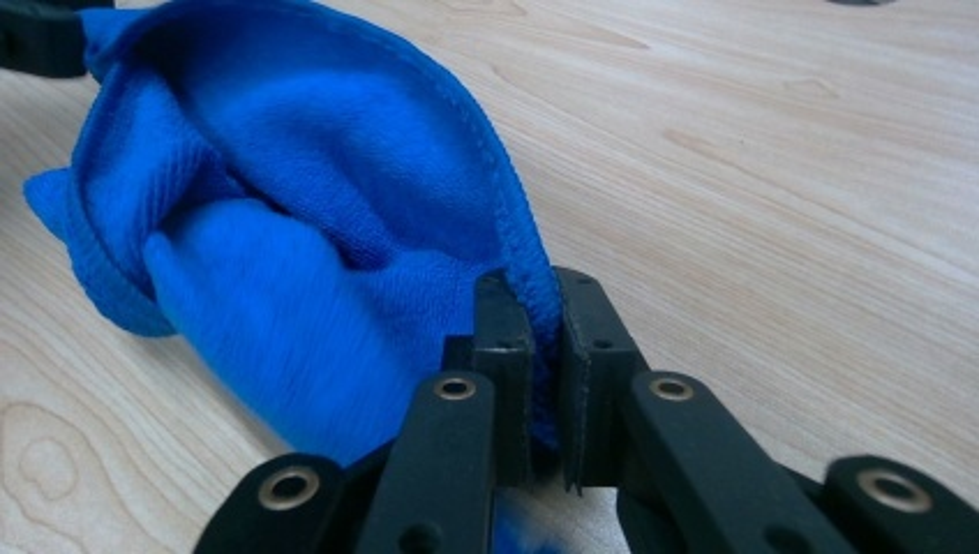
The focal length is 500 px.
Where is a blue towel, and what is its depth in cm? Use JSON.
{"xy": [282, 208], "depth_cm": 16.7}
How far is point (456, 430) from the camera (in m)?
0.063
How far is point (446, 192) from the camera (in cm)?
12.9
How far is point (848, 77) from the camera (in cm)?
21.6
